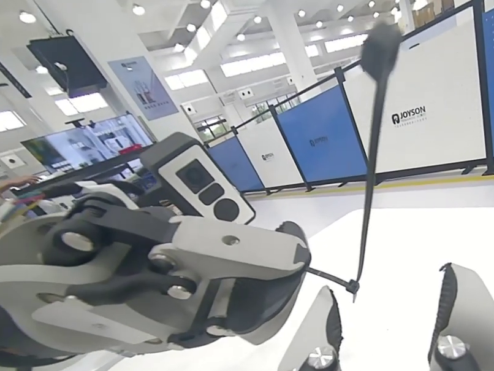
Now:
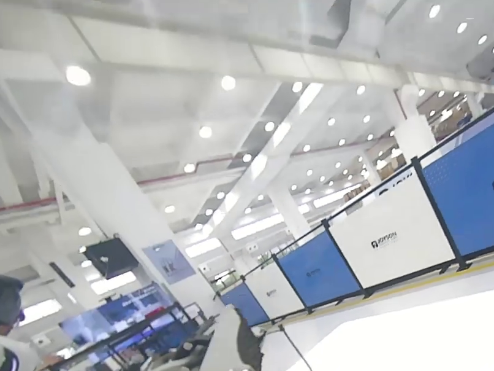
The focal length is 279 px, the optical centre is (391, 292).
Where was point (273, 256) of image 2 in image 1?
[270, 109]
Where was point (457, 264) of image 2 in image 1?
[485, 166]
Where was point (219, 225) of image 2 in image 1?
[205, 51]
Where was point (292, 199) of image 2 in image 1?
[298, 32]
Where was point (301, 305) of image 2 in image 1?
[300, 179]
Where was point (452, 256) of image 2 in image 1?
[482, 154]
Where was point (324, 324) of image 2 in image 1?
[326, 207]
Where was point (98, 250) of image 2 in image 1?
[51, 51]
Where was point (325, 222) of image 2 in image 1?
[340, 72]
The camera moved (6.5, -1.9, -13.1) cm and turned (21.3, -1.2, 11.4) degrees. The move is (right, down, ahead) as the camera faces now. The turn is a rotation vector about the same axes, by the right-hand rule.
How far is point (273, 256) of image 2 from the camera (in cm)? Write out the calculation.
Match in image 1: (270, 109)
Lens distortion: small
Corrected for the turn = (270, 109) rotated by (-21.3, 1.2, -11.4) degrees = (273, 255)
Parallax in y = 255 - 256 = -1 px, too small to triangulate
Depth by eye ≈ 390.5 cm
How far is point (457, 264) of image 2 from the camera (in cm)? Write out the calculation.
Match in image 1: (485, 166)
Lens distortion: small
Corrected for the turn = (485, 166) rotated by (-21.3, 1.2, -11.4) degrees = (467, 262)
Parallax in x = 467 - 457 = 10 px
Pixels from centre = 467 - 391 = 76 px
Depth = (focal length × move right - pixels from centre × move ahead) / parallax = (279 × 6.5 - 76 × (-13.1)) / 10 = (1813.5 - (-995.6)) / 10 = 2809.1 / 10 = 280.9 cm
